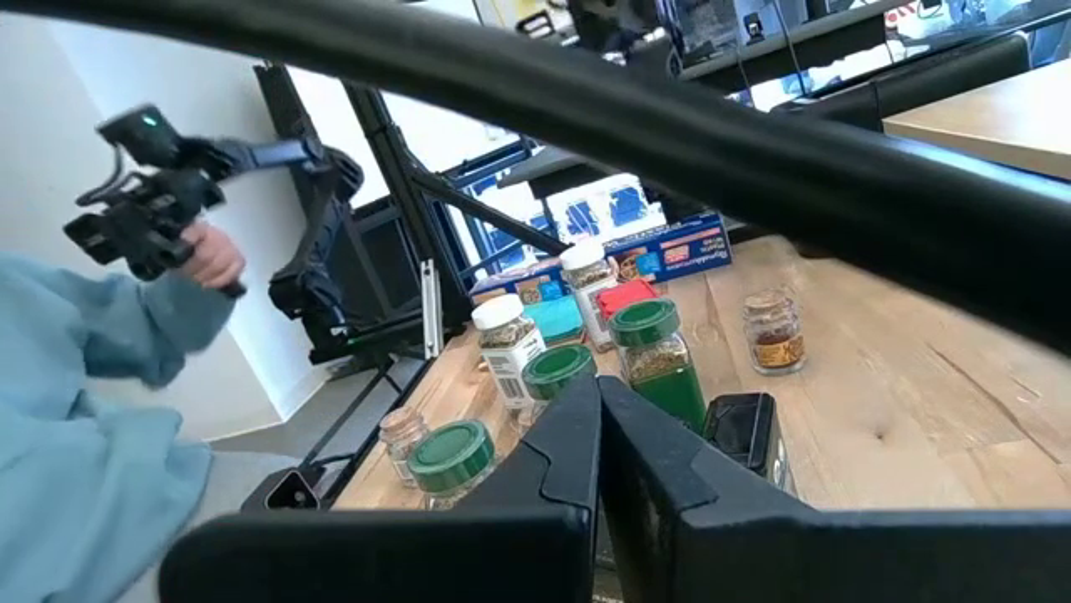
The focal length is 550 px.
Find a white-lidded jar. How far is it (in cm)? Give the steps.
Pixel: (511, 340)
Opposite edges: (488, 369), (545, 344)
Apparent size = sqrt((545 - 488)^2 + (369 - 344)^2) = 62 px
Physical size: about 5.8 cm
Depth = focal length * physical size / apparent size = 550 * 5.8 / 62 = 51.5 cm
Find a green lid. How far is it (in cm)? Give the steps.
Pixel: (452, 454)
Opposite edges: (412, 475), (489, 437)
Apparent size = sqrt((489 - 412)^2 + (475 - 437)^2) = 86 px
Physical size: about 4.2 cm
Depth = focal length * physical size / apparent size = 550 * 4.2 / 86 = 26.9 cm
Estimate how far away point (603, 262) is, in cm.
55.7
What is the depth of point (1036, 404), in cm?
30.8
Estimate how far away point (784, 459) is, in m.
0.262
